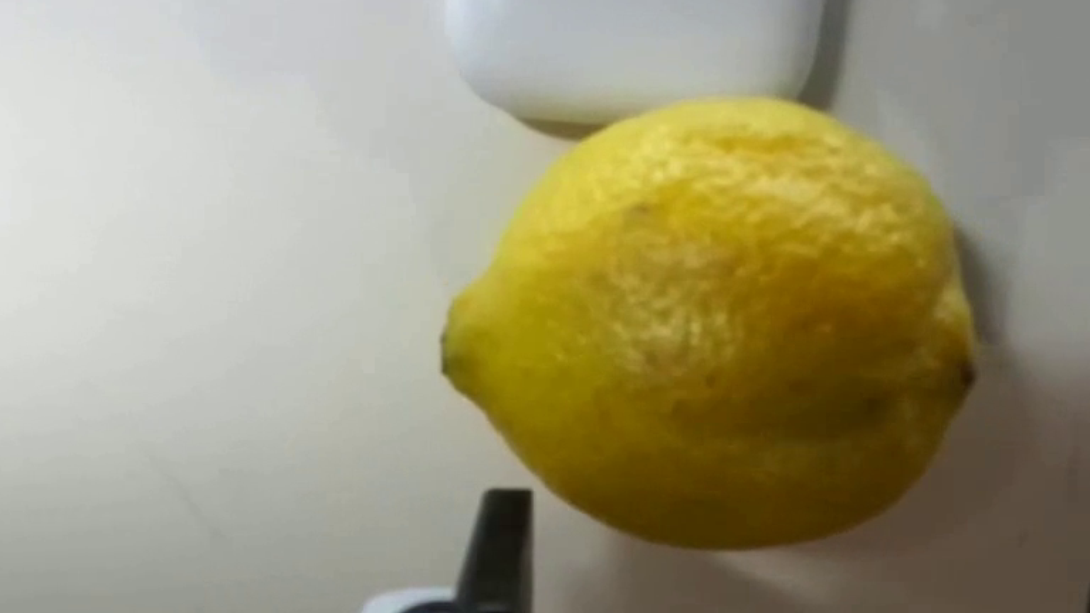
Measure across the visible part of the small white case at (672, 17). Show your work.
True span ≈ 6.0 cm
Edges: (443, 17), (822, 17)
Apparent span = 822 − 443 = 379 px
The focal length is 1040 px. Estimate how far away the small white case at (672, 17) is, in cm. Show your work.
Depth = focal length × true span / apparent span = 1040 × 6.0 / 379 = 16.5 cm
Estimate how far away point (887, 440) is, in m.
0.140
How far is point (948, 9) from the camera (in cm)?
17.5
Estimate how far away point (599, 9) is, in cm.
16.1
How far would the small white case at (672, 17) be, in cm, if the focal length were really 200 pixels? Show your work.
Depth = focal length × true span / apparent span = 200 × 6.0 / 379 = 3.2 cm
